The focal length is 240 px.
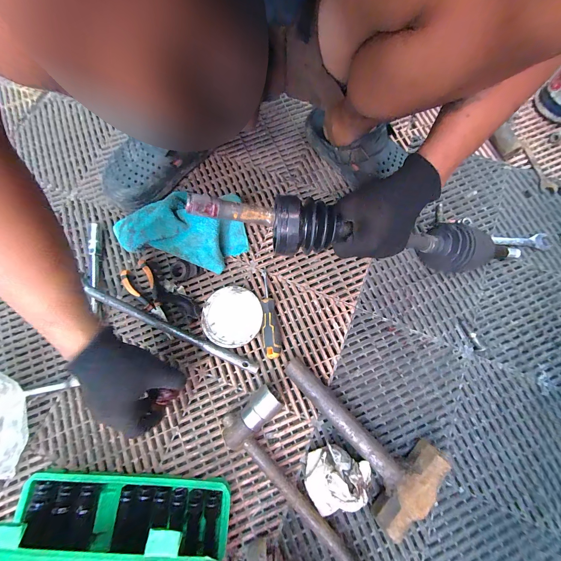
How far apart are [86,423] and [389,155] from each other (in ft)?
2.209

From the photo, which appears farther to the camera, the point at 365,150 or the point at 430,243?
the point at 365,150

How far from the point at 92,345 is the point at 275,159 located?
45.6 cm

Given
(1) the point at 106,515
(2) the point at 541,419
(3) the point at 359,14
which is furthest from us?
(2) the point at 541,419

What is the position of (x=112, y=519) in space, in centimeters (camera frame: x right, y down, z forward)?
(-24.2, 34.4, 35.1)

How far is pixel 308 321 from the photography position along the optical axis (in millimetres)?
429

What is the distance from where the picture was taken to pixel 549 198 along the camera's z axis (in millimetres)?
478

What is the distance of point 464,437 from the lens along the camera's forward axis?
1.258 feet

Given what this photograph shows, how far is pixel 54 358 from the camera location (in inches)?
16.23

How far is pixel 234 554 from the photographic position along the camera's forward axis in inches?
13.69

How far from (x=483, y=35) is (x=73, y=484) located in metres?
0.624

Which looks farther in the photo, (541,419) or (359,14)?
(541,419)

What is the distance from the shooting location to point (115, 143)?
1.728 ft

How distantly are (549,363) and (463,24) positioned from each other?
1.725ft

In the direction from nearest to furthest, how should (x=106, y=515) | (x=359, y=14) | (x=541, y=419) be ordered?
(x=359, y=14) → (x=106, y=515) → (x=541, y=419)

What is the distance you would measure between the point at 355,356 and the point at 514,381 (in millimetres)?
259

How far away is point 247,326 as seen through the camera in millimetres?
415

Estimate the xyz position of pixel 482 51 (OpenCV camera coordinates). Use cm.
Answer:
(12.1, -13.7, 14.6)

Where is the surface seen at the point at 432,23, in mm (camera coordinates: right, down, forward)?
(90, -154, 146)

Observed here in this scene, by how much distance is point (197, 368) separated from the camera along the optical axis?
411mm

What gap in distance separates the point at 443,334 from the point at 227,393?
14.97 inches

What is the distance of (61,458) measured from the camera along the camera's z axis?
37.6 cm
